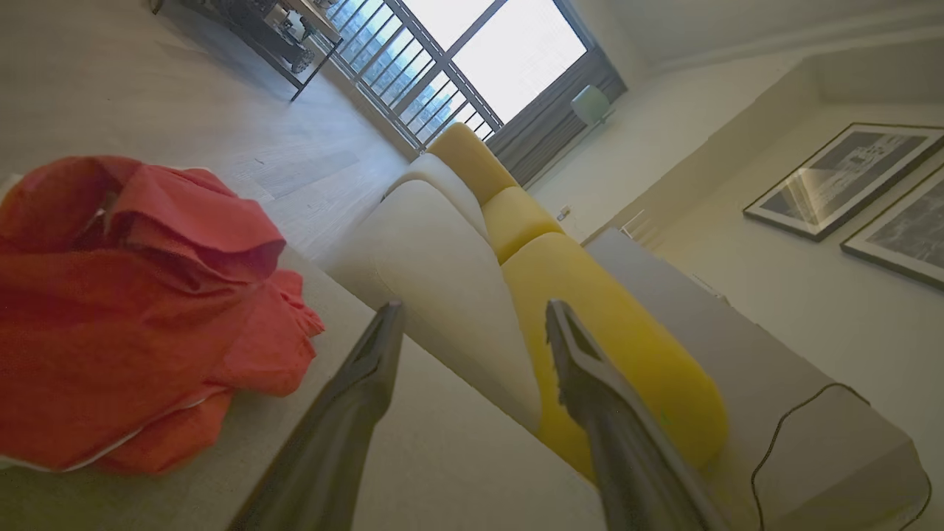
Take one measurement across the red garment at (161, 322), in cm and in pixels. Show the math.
Real span: about 15.1 cm
Opposite edges: (161, 167), (161, 471)
Apparent span = 471 - 167 = 304 px
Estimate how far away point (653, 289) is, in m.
1.41
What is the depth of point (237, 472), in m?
0.22
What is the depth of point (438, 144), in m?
2.82
